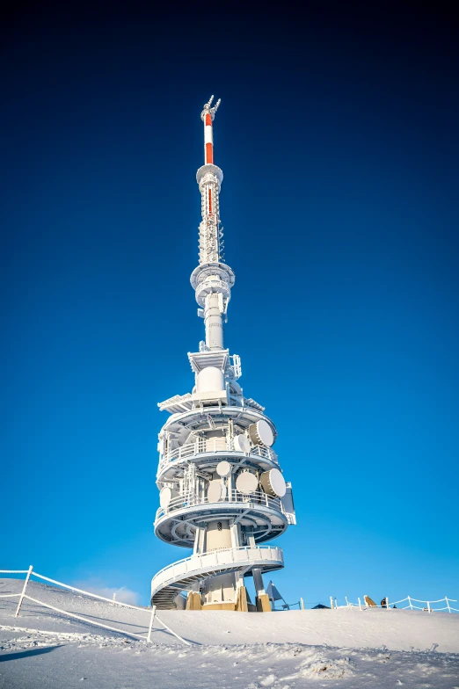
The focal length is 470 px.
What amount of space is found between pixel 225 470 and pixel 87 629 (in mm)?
22588

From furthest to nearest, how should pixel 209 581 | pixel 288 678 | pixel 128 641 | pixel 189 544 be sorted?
pixel 189 544
pixel 209 581
pixel 128 641
pixel 288 678

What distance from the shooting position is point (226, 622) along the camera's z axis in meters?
20.2

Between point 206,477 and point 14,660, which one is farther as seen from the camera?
point 206,477

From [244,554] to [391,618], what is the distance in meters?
10.1

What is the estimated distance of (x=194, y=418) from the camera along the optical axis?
130 feet

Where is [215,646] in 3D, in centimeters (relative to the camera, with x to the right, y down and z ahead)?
(-32, 711, 1095)

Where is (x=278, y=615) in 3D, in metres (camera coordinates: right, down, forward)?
(2.50, 13.90, 23.83)

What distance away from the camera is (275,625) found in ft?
69.9

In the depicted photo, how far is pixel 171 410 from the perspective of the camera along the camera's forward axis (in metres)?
42.9

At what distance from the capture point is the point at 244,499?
3488 centimetres

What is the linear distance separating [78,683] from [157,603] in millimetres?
31101

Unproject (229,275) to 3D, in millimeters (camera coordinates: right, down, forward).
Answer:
(-51, -8014, 54000)

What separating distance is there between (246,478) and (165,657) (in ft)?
86.0

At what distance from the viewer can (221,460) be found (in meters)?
36.9

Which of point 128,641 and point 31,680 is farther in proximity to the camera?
point 128,641

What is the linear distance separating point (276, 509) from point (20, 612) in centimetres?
2518

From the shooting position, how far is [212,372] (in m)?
41.5

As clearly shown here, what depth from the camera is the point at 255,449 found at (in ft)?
124

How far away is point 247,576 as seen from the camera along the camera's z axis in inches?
1391

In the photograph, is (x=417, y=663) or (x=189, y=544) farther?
(x=189, y=544)

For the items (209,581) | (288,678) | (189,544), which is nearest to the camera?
(288,678)

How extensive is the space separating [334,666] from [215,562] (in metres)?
24.6
